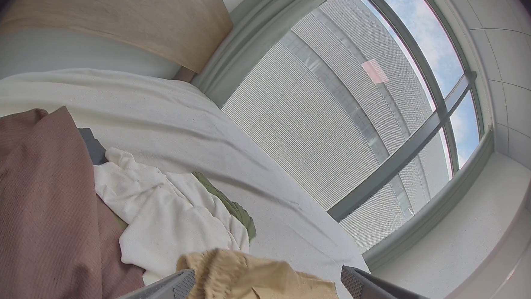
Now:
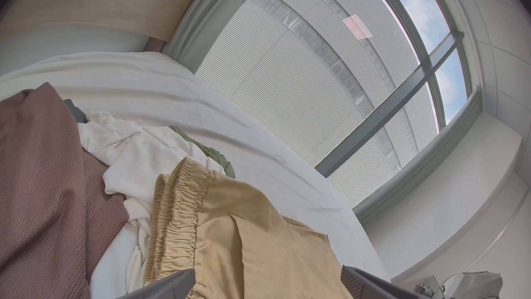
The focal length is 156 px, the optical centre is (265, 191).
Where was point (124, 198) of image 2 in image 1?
[142, 272]
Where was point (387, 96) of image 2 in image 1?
[402, 143]
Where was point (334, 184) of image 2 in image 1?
[346, 229]
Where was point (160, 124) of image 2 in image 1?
[184, 169]
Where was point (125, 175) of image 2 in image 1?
[144, 241]
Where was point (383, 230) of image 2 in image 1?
[392, 276]
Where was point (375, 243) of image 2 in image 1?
hidden
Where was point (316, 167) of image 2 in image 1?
[329, 211]
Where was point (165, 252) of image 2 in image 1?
out of view
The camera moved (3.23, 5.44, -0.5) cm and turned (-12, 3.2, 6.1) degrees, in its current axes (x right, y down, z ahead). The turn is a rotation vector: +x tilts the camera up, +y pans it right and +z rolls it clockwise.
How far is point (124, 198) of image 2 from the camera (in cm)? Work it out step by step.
Same point in image 1: (142, 272)
Lens distortion: too large to triangulate
Depth ≈ 12.4 cm
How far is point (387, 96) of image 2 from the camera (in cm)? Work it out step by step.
Same point in image 1: (402, 143)
Lens distortion: too large to triangulate
Depth ≈ 105.7 cm
